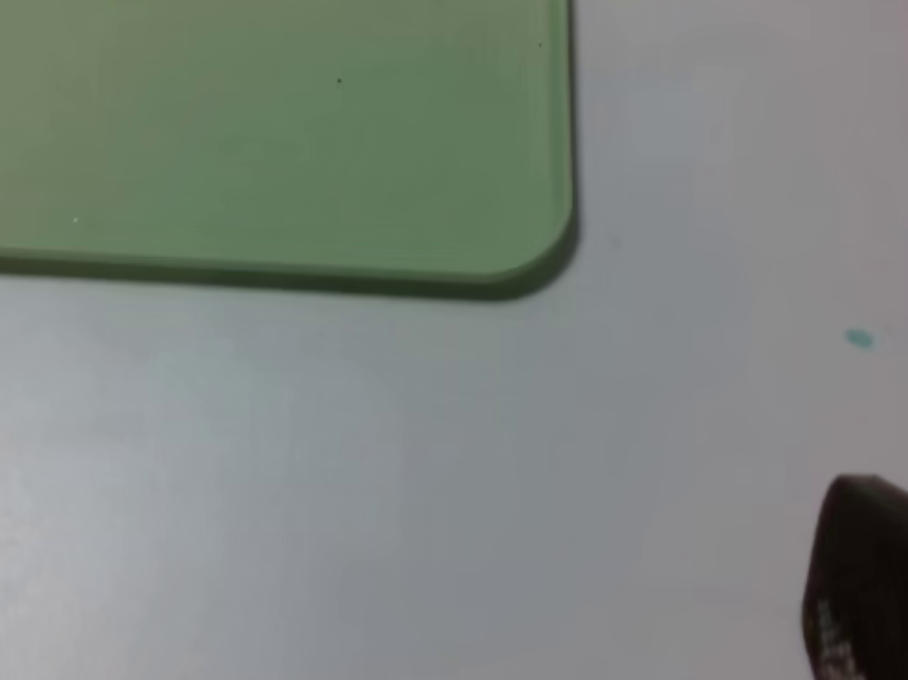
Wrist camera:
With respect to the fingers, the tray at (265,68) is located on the left.
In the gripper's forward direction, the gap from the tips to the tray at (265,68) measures 12.3 inches.
